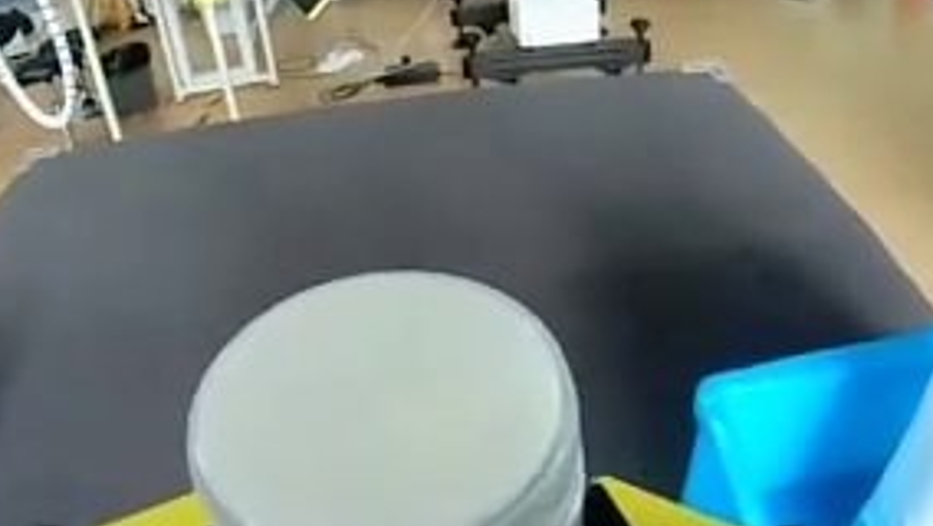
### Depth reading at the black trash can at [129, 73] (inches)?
99.3 inches

